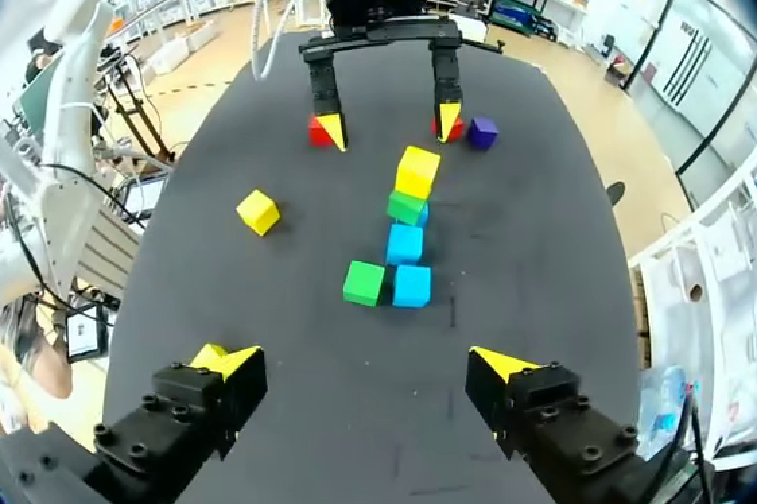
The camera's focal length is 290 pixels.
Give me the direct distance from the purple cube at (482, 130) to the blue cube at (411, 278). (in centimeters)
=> 23.8 centimetres
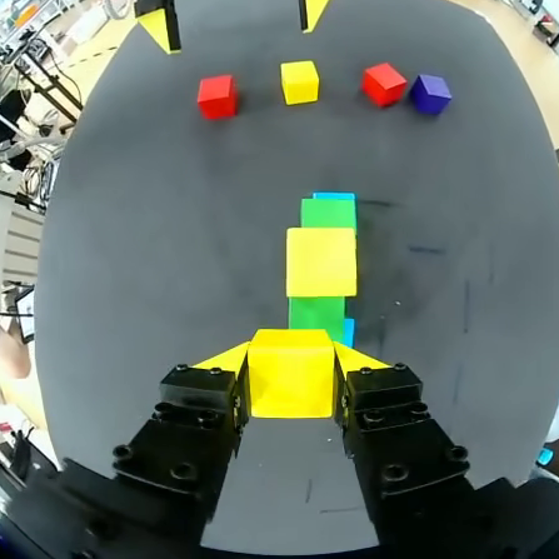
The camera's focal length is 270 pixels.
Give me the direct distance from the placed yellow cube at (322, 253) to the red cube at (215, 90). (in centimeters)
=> 18.6 centimetres
